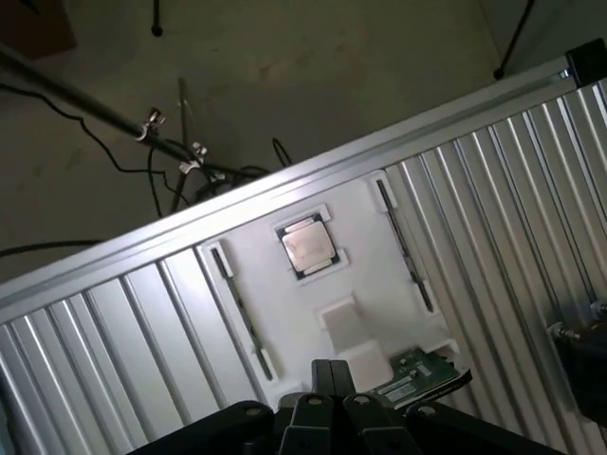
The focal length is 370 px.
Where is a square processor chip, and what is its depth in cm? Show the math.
Position in the image: (306, 241)
Edge pixels: (298, 222), (319, 270)
Apparent size = sqrt((319 - 298)^2 + (270 - 222)^2) = 52 px
Actual size ≈ 5.0 cm
Depth = focal length * actual size / apparent size = 370 * 5.0 / 52 = 35.6 cm
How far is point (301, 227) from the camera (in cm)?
35.3
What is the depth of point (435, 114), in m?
0.38
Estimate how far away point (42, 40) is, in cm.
115.2
